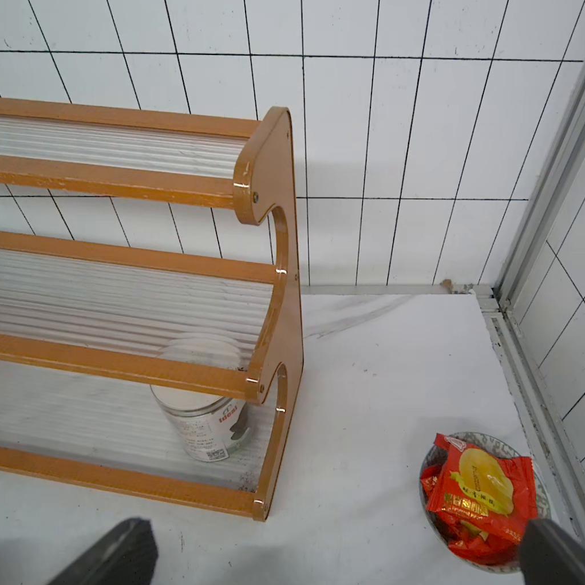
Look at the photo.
Is the target, the red snack bag located at column 483, row 490, left or right of where the fingers are?
Answer: Right, as far as I can tell.
